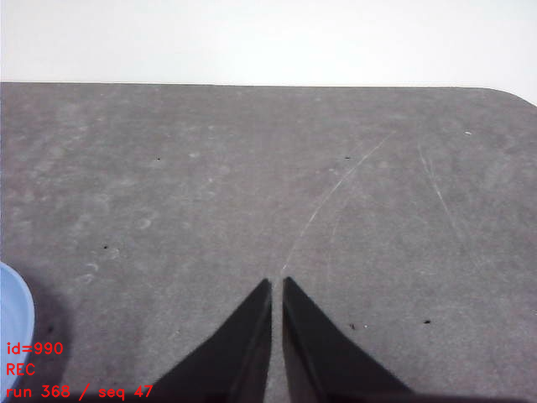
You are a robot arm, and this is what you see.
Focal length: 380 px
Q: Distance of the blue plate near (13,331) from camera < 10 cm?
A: nope
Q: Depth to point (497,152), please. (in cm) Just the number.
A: 50.0
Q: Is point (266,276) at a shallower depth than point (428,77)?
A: yep
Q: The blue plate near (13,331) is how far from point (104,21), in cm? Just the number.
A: 54.3
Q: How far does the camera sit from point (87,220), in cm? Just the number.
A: 34.1
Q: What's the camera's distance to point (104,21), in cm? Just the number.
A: 61.3
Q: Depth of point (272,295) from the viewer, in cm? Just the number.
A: 27.8
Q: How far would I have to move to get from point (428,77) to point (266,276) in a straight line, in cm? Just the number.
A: 56.7
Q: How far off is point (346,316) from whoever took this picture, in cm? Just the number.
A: 26.5
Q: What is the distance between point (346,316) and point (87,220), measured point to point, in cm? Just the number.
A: 24.0
